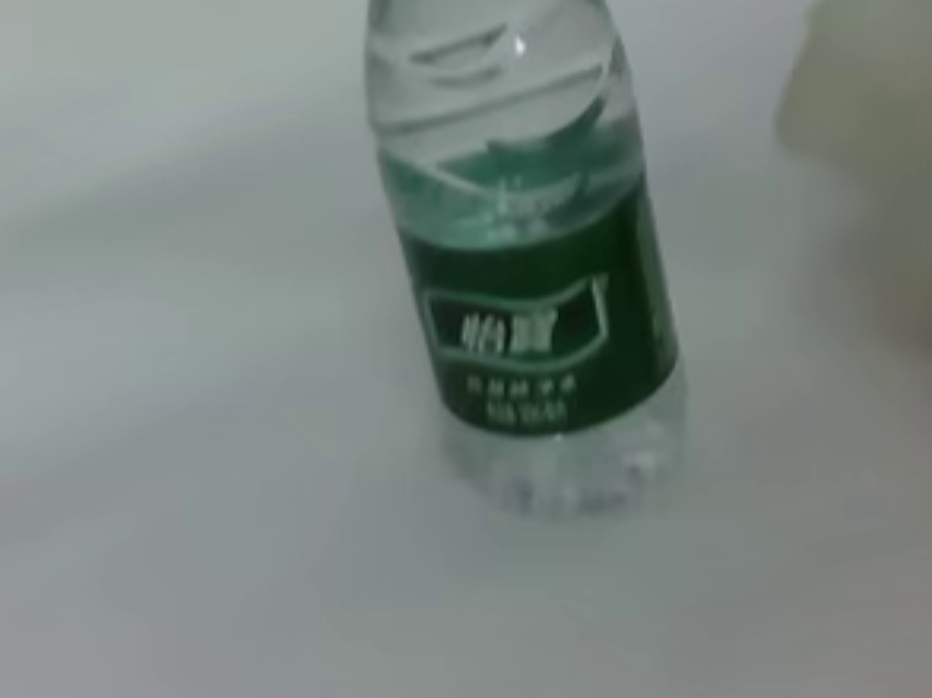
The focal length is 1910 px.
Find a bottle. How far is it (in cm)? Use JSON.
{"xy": [496, 58], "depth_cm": 40.7}
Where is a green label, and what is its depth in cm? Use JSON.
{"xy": [550, 337], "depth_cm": 43.2}
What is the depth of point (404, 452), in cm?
50.2
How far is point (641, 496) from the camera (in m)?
0.46
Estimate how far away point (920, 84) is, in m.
0.54
